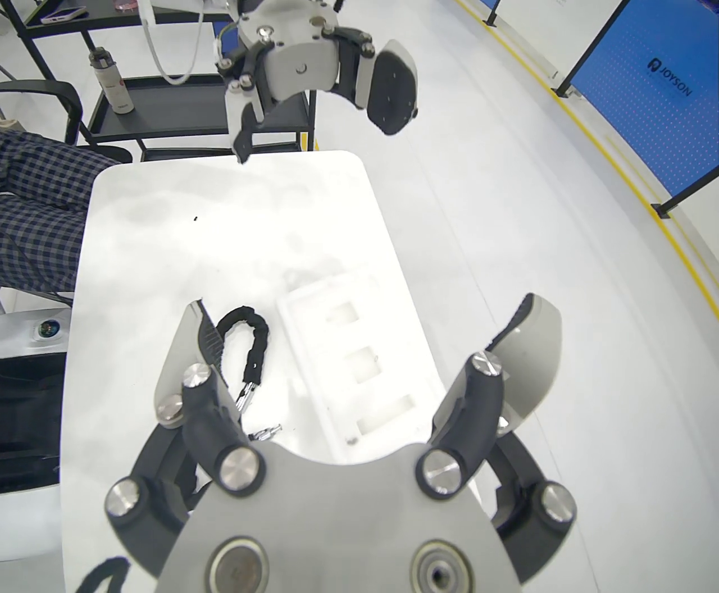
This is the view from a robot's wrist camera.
I want to know how far the spot at pixel (66, 218) is from the camera.
Answer: 57 centimetres
I want to know how far the spot at pixel (59, 269) is from the camera.
Answer: 54 centimetres
I want to know how far the spot at pixel (432, 56) is from the camera.
Answer: 230 centimetres
I want to know how far the spot at pixel (483, 91) is from the camera.
Answer: 217 centimetres
I want to know how far the spot at pixel (505, 379) is from the camera.
Answer: 8 centimetres
